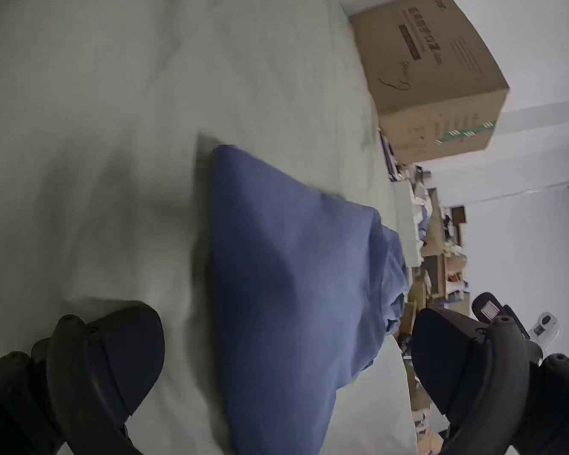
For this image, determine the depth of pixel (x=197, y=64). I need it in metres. 0.105 m.
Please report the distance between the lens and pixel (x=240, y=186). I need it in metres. 0.108 m.
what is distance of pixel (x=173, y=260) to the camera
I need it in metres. 0.091 m.
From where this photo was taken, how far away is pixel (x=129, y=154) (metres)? 0.077 m.
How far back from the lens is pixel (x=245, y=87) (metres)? 0.139 m.
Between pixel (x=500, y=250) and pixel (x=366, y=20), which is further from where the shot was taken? Pixel (x=500, y=250).
